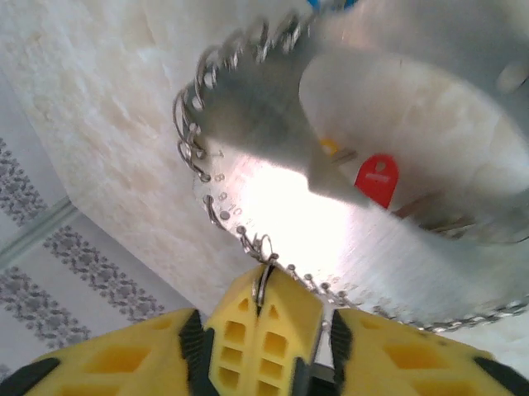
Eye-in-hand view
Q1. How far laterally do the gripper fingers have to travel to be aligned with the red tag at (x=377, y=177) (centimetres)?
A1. 5.9 cm right

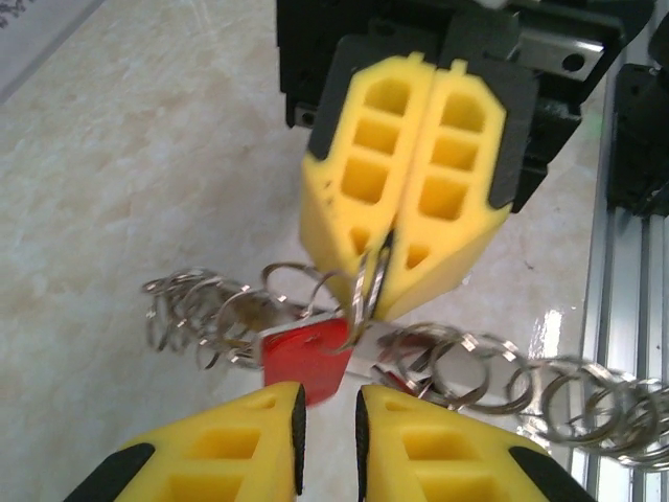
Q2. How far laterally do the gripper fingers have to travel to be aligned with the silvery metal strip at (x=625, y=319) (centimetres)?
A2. 24.6 cm right

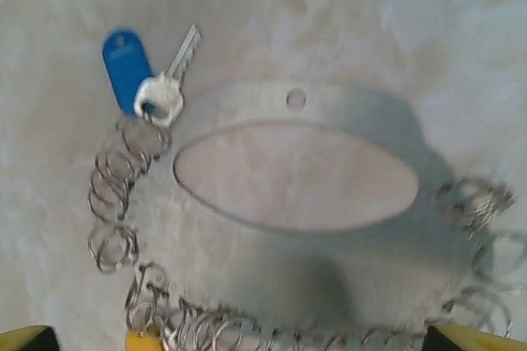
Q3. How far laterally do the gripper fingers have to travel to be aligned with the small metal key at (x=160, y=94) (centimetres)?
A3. 4.1 cm left

